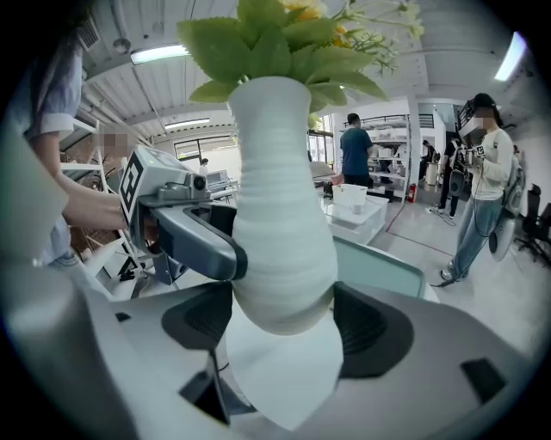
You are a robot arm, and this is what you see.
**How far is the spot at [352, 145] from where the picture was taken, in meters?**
1.612 meters.

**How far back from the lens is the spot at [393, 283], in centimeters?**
23.7 centimeters.

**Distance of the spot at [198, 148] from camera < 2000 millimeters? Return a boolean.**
False

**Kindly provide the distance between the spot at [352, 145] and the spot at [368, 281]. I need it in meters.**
2.026 meters.

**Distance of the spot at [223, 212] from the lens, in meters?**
0.161 meters.

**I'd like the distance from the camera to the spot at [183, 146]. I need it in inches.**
147.6 inches.

